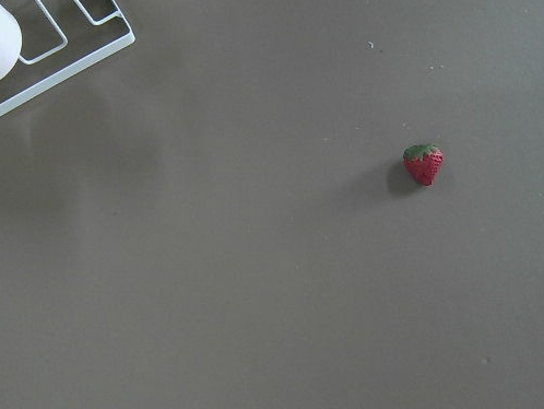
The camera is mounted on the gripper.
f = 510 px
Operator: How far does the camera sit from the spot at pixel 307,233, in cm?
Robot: roughly 45 centimetres
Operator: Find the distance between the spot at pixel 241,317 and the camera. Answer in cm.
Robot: roughly 43 centimetres
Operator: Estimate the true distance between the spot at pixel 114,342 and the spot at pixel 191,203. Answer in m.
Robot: roughly 0.14 metres
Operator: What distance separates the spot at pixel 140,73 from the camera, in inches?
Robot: roughly 19 inches
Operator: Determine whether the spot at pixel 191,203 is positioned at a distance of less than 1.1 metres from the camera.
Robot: yes
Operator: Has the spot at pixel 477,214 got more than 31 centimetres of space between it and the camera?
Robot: yes
